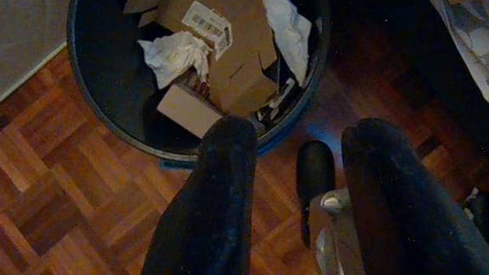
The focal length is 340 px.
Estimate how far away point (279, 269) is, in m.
0.608
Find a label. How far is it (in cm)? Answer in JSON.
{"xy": [210, 25], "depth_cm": 46.9}
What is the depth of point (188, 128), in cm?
40.8
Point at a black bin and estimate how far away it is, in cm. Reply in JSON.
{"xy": [116, 81], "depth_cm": 41.1}
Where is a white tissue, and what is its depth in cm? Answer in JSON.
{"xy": [292, 29], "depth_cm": 36.9}
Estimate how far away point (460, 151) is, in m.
0.597
